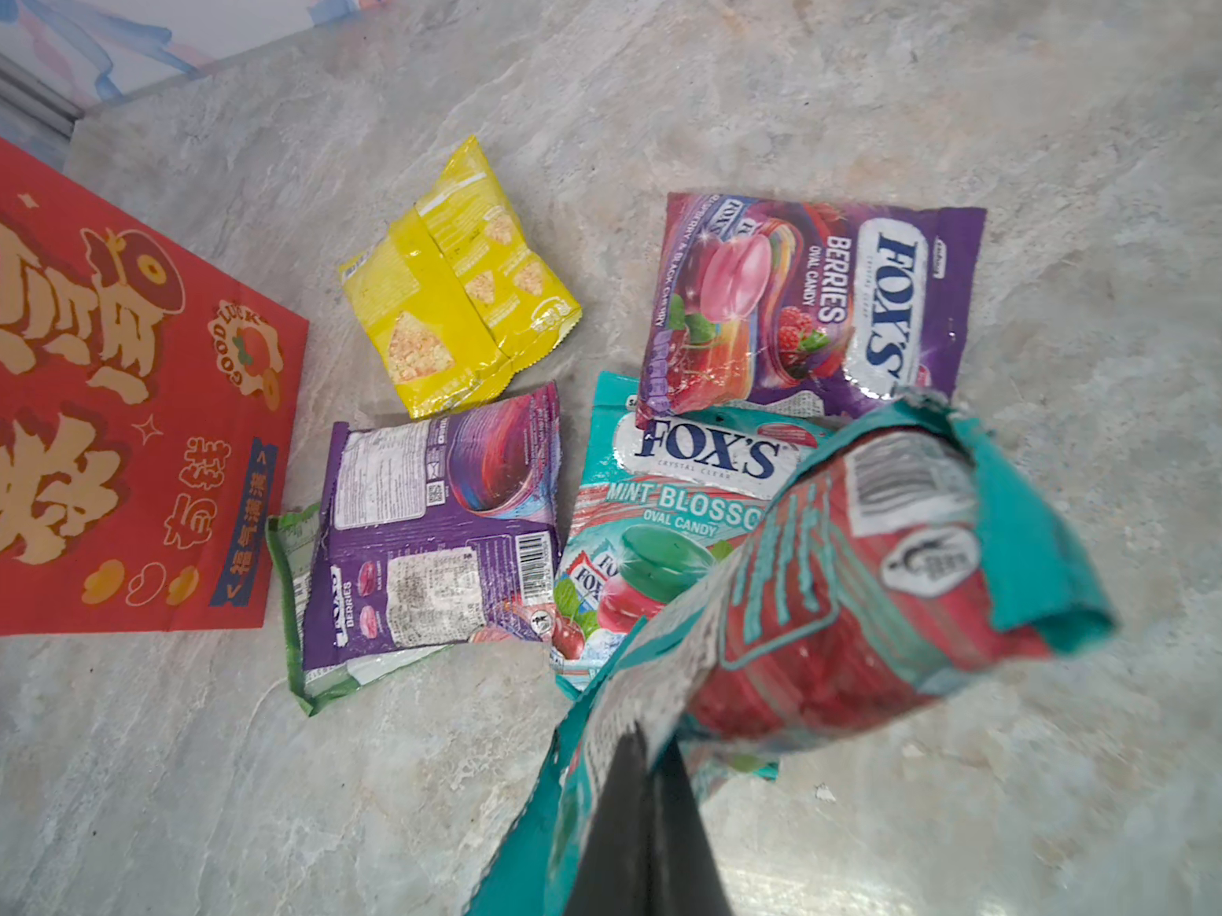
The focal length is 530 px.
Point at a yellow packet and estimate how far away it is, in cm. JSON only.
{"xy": [524, 303], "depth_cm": 31.7}
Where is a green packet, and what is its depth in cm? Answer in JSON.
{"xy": [319, 686], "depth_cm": 31.5}
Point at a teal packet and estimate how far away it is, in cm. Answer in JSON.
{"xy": [682, 483], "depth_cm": 26.0}
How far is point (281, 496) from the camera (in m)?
0.368
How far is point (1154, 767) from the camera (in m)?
0.210
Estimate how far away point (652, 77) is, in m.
0.349
